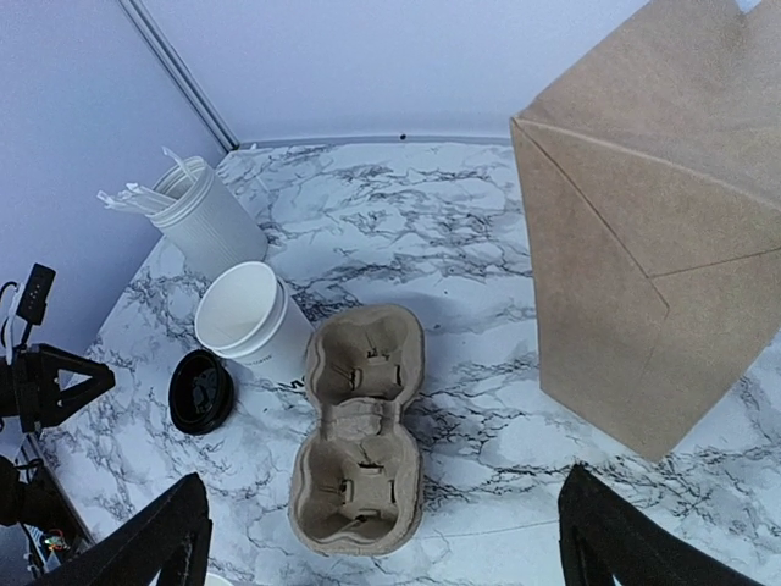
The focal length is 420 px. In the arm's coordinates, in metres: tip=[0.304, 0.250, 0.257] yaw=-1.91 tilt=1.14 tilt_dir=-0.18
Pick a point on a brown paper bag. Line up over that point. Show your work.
Brown paper bag: pixel (649, 151)
Going straight down, the gripper lands at: (492, 542)
Error right in the picture ≈ 0.095 m
Error up in the picture ≈ 0.083 m
Picture right, in the arm's axes = (cos(yaw), sin(yaw)) = (cos(-1.91), sin(-1.91)) = (-0.333, -0.943)
Picture up, in the arm's axes = (-sin(yaw), cos(yaw)) = (0.943, -0.333)
Move = error right * picture right + error up * picture up = 0.095 * (-0.333, -0.943) + 0.083 * (0.943, -0.333) = (0.047, -0.117) m
Goal = tip + move = (0.304, 0.250) + (0.047, -0.117) = (0.351, 0.133) m
Distance to move = sqrt(0.047^2 + (-0.117)^2) = 0.126 m
Lined up before the move (within 0.02 m)? 0.126 >= 0.02, so no
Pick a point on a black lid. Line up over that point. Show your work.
Black lid: pixel (201, 383)
Going straight down, the gripper lands at: (492, 542)
Error right in the picture ≈ -0.300 m
Error up in the picture ≈ 0.176 m
Picture right, in the arm's axes = (cos(yaw), sin(yaw)) = (cos(-1.91), sin(-1.91)) = (-0.333, -0.943)
Picture up, in the arm's axes = (-sin(yaw), cos(yaw)) = (0.943, -0.333)
Move = error right * picture right + error up * picture up = -0.300 * (-0.333, -0.943) + 0.176 * (0.943, -0.333) = (0.266, 0.224) m
Goal = tip + move = (0.304, 0.250) + (0.266, 0.224) = (0.570, 0.474) m
Distance to move = sqrt(0.266^2 + 0.224^2) = 0.348 m
Lined up before the move (within 0.02 m)? 0.348 >= 0.02, so no
